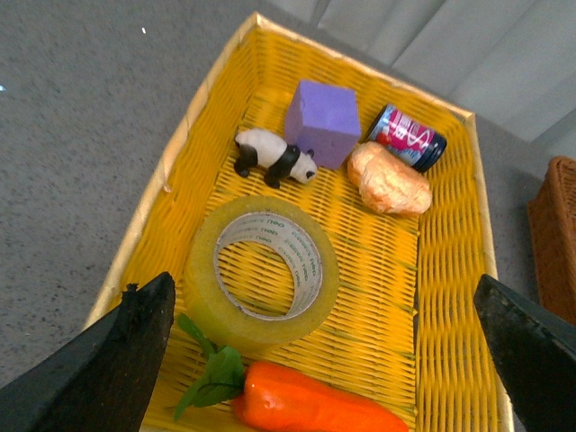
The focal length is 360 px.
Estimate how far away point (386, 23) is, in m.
0.49
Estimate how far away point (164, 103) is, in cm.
35.6
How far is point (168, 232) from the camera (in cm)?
25.2
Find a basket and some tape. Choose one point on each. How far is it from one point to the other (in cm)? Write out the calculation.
Basket: at (436, 380), depth ≈ 29.1 cm
Tape: at (266, 220), depth ≈ 27.6 cm
Difference across the image ≈ 18.9 cm
Depth difference = 29.1 - 27.6 = 1.5 cm
Distance = √(difference across the image² + depth difference²) = √(18.9² + 1.5²) = 19.0 cm
